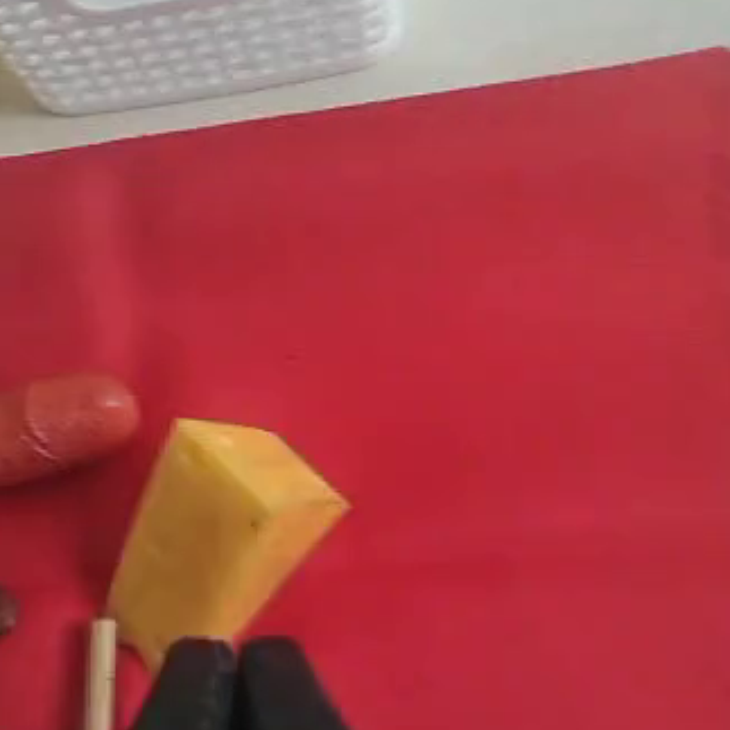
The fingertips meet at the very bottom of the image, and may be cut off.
I need the distance from the fingertips to the yellow cheese wedge at (x=236, y=509).

14.7cm

Along the approach vector, what's the offset from the TCP to the white basket at (x=114, y=12)?

24.2cm

Which way must you shift to be aligned with the white basket at (x=114, y=12): left or right?

left

Vertically, in the gripper's view, how far is the white basket at (x=114, y=12) from the jaws' center line?

6.7cm up

